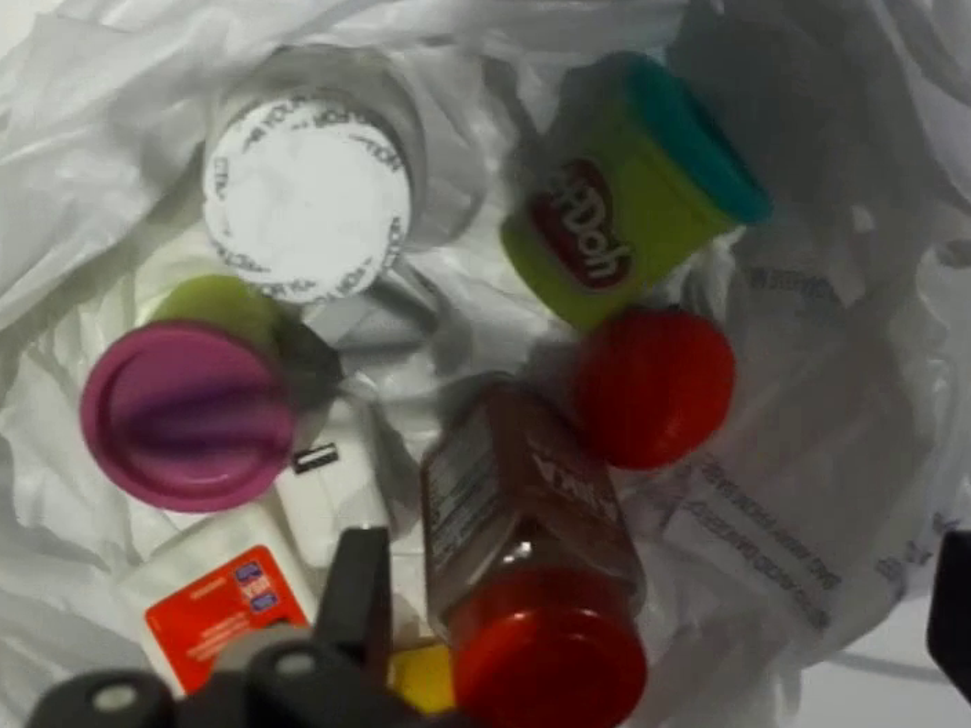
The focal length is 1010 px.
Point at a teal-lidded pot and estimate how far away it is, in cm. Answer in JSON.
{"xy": [628, 193], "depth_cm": 23.6}
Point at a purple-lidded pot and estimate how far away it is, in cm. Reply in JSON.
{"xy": [188, 417], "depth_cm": 24.8}
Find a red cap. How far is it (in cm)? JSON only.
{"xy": [551, 673], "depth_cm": 22.2}
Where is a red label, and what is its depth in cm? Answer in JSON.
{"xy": [231, 605], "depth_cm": 29.0}
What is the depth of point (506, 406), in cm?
28.6
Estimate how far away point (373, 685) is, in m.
0.112
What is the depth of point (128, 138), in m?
0.221
